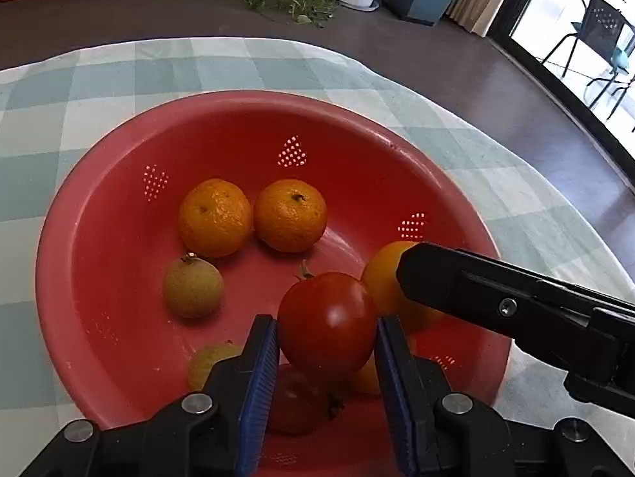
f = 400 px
1. Find the true width of the red tomato at (329, 315).
roughly 30mm
2. Quick one: depth of the red bowl at (120, 353)?
It's about 129mm away.
3. What's the range from the camera to the red tomato at (329, 315)?
Estimated at 109mm.
